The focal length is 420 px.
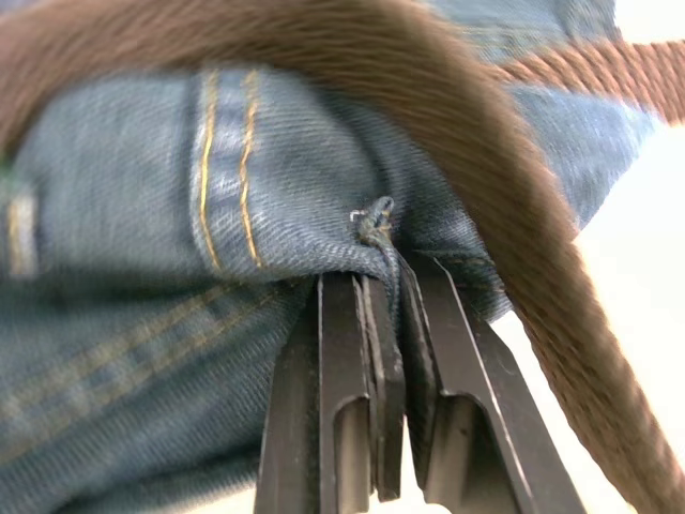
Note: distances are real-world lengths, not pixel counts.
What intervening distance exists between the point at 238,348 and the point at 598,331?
0.066 meters

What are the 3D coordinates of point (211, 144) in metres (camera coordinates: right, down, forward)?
(-0.023, -0.019, 0.074)

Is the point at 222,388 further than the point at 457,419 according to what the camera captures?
Yes

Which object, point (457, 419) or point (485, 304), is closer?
point (457, 419)

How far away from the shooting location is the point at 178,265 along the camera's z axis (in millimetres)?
76

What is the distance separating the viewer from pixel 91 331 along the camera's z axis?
0.271 feet

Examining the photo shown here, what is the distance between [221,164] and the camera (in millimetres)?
74

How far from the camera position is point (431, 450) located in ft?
0.208

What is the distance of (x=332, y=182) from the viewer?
0.272 ft

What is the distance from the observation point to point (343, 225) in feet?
0.267

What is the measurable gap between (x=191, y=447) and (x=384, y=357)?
4.8cm

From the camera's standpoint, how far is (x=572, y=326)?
0.229 ft

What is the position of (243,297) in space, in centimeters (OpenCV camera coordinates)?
(-2.0, 0.9, 8.5)

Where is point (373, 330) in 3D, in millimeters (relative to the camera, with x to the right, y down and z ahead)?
(5, 12, 67)

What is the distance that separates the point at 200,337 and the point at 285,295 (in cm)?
1.9

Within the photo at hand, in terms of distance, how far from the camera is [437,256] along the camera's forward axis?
0.292 feet

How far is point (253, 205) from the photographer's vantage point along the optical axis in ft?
0.242

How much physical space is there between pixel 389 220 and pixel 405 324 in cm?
2.4
